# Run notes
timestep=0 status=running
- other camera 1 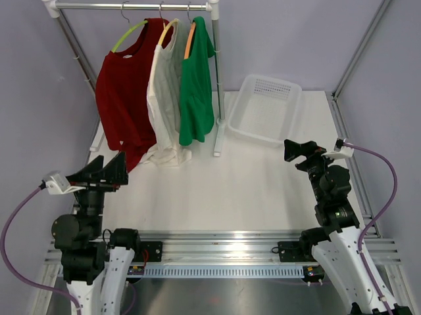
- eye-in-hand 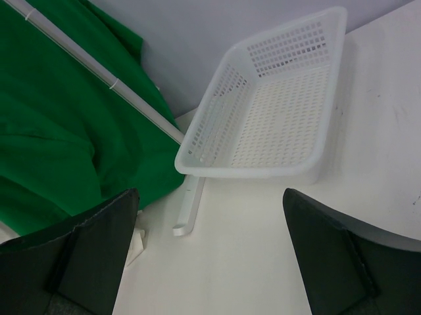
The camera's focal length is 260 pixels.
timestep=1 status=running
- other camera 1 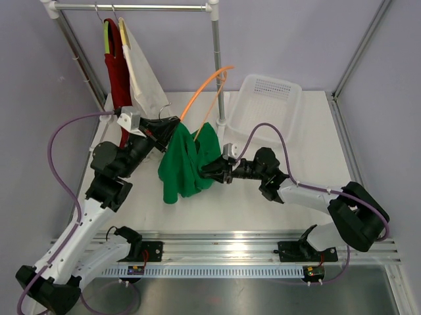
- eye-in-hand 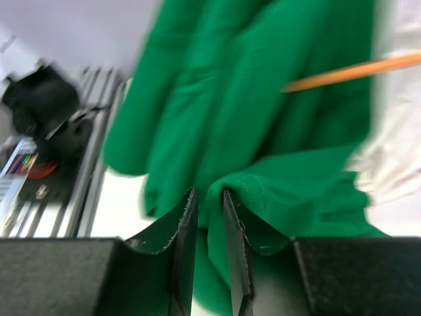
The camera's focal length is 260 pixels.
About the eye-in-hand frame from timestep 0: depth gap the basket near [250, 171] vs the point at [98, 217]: 10.0in
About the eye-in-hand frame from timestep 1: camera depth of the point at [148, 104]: 7.5in
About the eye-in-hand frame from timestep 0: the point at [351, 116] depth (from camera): 17.0in
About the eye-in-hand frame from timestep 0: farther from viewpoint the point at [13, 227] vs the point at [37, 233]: the point at [13, 227]
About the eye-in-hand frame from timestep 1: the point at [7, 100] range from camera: 12.7in
